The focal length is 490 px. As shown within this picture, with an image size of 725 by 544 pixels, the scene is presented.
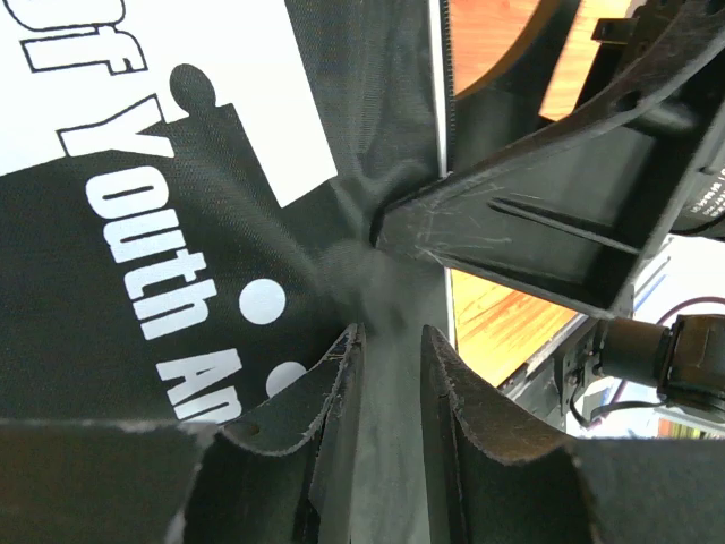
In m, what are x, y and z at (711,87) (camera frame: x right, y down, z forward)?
(0.095, -0.050, 0.127)

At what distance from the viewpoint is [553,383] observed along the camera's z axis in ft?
1.427

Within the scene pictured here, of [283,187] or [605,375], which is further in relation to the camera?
[605,375]

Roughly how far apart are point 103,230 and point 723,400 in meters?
0.470

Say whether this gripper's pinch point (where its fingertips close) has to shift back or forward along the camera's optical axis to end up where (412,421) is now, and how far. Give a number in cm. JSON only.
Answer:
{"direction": "forward", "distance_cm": 4.1}

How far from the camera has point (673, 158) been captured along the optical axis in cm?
13.5

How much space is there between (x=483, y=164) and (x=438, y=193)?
0.016 metres

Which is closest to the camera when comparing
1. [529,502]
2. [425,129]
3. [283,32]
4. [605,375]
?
[529,502]

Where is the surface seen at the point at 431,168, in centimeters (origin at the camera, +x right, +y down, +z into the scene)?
(2.3, -3.5, 16.5)

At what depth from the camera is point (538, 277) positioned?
158 mm

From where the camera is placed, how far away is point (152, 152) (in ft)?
0.381

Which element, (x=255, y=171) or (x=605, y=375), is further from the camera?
(x=605, y=375)

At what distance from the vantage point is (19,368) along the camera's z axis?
11.1 cm

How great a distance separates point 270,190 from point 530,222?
3.13 inches

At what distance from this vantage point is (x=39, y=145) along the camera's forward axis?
0.341ft

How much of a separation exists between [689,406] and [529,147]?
39.0cm

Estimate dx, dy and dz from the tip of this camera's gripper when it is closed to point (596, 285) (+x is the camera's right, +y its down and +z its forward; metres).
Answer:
(0.068, -0.015, 0.006)

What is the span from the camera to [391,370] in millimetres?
176

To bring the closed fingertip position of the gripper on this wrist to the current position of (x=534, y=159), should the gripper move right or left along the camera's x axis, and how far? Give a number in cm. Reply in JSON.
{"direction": "right", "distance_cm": 4.1}

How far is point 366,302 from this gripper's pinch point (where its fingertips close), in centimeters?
1.8

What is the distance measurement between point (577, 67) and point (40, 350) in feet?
1.305

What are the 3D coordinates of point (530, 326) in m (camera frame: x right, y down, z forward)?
(0.138, 0.045, 0.391)

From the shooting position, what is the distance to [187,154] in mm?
120

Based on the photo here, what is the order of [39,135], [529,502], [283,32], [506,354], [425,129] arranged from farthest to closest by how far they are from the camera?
1. [506,354]
2. [425,129]
3. [283,32]
4. [39,135]
5. [529,502]

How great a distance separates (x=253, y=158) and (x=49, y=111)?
0.144 ft

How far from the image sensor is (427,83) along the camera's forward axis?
0.157 meters

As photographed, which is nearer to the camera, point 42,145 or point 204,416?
point 42,145
